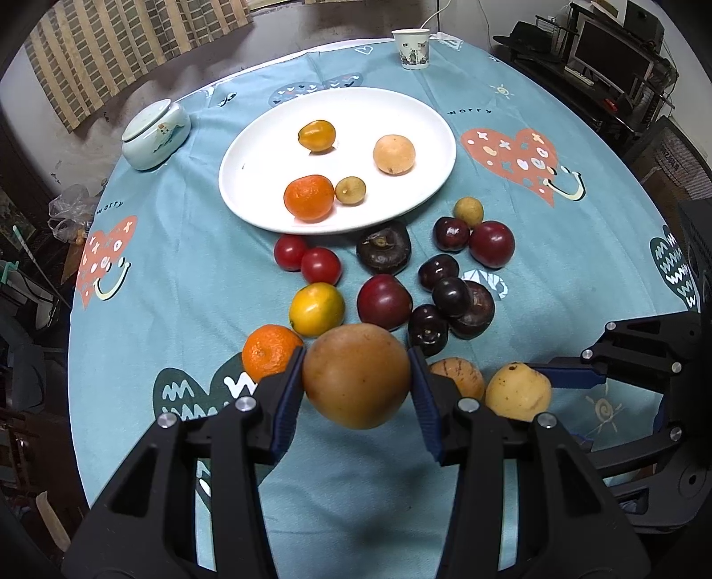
Q1. If the image were flipped top-to-bottom, would the pale round fruit @ <394, 155> lie to the right or left of the lidded ceramic jar?
A: right B: left
A1. A

Q2. Switching this landscape shot to portrait by rotating it 90 degrees to the left, is the large orange-brown round fruit @ <356, 377> above or below the lidded ceramic jar?
A: below B: above
A2. B

Q3. Dragging the blue patterned cloth @ <177, 276> to the right in the image: toward the centre or away from the centre?
A: away from the centre B: toward the centre
A3. B

Q4. Turn this picture through a half turn: is the blue patterned cloth @ <177, 276> then on the right or left of it?
A: left B: right
A4. B

Q5. If a sensor reports each object's distance from the lens in meters, which reading would be lower, the mandarin @ <309, 198> or the large orange-brown round fruit @ <356, 377>?
A: the large orange-brown round fruit B: the mandarin
A5. A

Q6. If this photo were flipped upside down, would the kumquat appear above the yellow citrus?
A: no B: yes
A6. A

